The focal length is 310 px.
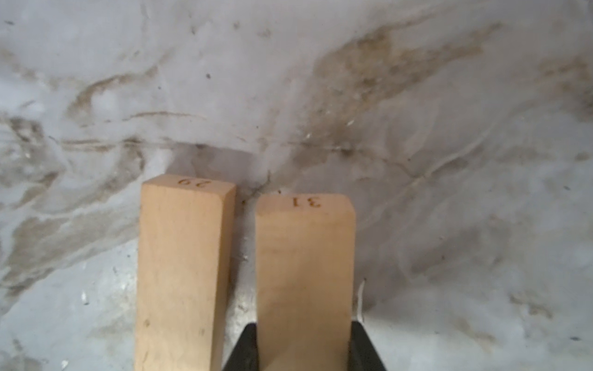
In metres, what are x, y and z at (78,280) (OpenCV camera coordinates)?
(-0.077, 0.031, 0.115)

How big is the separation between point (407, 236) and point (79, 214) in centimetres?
11.1

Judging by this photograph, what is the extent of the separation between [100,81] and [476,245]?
132 mm

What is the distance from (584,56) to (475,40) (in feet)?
0.107

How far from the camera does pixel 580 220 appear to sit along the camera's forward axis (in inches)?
3.93

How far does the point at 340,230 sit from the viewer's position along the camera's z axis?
7.9 centimetres

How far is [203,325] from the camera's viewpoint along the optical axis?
0.325ft

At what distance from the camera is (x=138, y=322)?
3.95 inches

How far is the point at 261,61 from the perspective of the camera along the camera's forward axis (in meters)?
0.095

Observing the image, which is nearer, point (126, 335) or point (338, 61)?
point (338, 61)

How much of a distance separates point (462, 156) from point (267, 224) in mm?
65

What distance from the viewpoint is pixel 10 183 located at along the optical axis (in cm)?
10.9

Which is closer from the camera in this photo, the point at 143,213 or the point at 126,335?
the point at 143,213

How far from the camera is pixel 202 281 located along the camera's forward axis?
96 mm

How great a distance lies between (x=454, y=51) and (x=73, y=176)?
0.129 meters

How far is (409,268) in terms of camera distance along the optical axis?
0.351ft

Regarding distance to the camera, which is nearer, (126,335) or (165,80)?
(165,80)

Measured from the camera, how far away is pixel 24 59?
100 mm

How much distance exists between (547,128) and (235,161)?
0.323 ft

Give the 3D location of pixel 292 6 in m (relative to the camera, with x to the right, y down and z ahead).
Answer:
(-0.001, -0.051, 0.091)

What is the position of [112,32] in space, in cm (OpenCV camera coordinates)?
(-5.7, -4.5, 9.6)
